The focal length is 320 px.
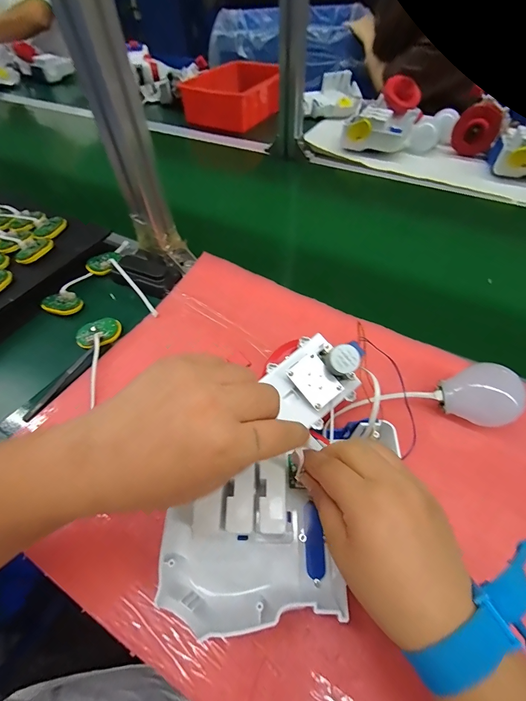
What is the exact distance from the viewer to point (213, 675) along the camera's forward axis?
22.8 centimetres

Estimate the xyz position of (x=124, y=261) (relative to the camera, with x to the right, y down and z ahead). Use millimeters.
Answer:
(-208, -134, 488)

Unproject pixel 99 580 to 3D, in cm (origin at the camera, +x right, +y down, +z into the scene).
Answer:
(-13.4, 18.8, 26.6)

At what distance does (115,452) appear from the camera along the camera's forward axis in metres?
0.15

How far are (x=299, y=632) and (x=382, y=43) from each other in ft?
4.16

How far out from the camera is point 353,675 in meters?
0.23

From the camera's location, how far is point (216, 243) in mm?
849

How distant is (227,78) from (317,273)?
615 millimetres

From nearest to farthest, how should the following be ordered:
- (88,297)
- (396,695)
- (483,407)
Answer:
(396,695) < (483,407) < (88,297)

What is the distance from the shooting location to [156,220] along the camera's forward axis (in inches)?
17.62

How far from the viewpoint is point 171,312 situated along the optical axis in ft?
1.42

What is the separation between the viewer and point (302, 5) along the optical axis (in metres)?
0.56

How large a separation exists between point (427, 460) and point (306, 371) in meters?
0.16

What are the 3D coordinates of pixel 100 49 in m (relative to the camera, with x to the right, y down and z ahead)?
(-0.155, -0.288, 0.308)

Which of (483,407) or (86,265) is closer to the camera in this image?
(483,407)

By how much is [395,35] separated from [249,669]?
130.2 centimetres

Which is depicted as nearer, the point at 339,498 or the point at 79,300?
the point at 339,498

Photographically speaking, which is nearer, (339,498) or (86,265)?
(339,498)

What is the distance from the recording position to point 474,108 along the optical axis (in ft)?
2.18

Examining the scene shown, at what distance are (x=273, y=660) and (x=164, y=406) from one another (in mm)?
217

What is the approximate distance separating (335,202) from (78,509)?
79.8cm

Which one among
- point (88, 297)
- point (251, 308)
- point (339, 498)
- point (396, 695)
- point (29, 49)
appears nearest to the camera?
point (339, 498)

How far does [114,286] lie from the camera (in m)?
0.50
